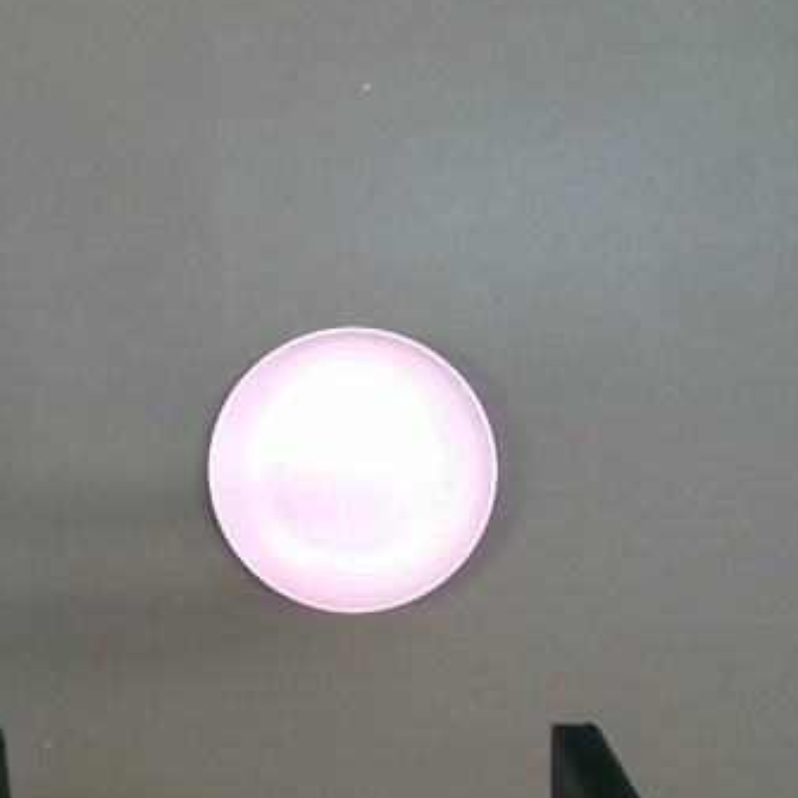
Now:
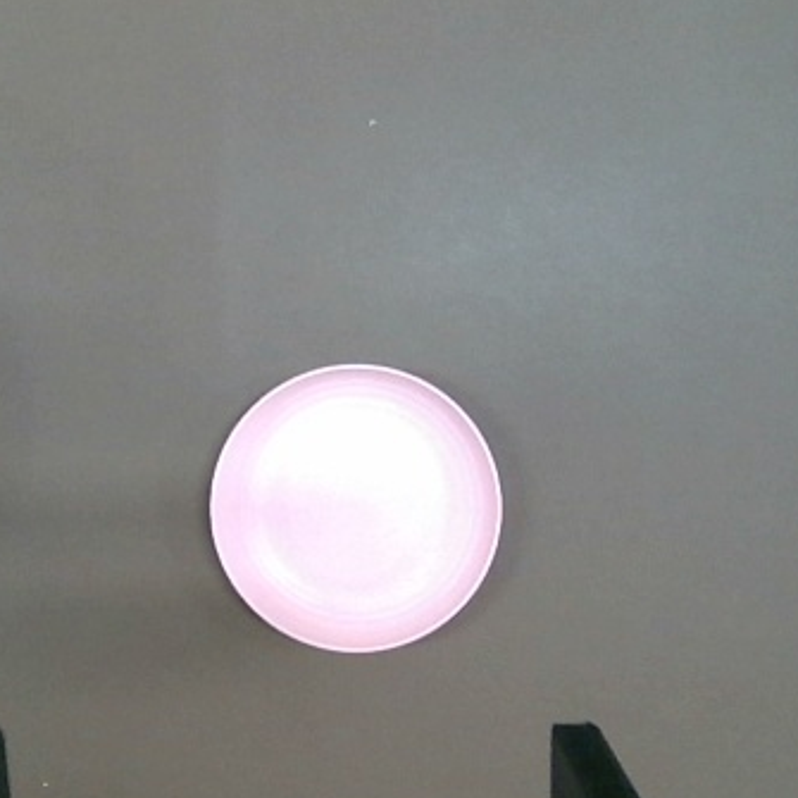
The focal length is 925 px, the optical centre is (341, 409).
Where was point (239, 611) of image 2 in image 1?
[236, 571]
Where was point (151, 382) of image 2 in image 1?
[149, 347]
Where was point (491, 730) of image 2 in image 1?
[488, 689]
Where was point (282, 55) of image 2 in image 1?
[277, 21]
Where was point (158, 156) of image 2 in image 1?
[154, 122]
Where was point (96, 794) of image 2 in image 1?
[99, 754]
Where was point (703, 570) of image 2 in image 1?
[697, 531]
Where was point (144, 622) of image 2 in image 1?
[144, 585]
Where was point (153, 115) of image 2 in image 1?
[149, 81]
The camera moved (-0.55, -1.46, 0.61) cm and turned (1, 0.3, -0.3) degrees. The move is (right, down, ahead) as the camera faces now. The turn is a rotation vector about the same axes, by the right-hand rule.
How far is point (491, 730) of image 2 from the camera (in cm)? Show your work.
Match in image 1: (488, 689)
Lens distortion: small
Corrected for the turn = (488, 689) rotated by (-1, -0.3, 0.3) degrees = (482, 707)
Shift in y = 707 - 730 = -23 px
Pixels from centre = 707 - 409 = 298 px
Depth = (focal length * move down - pixels from centre * move ahead) / shift = (925 * (-1.46) - 298 * 0.61) / (-23) = (-1350.5 - 181.78) / (-23) = -1532.28 / (-23) = 66.6 cm
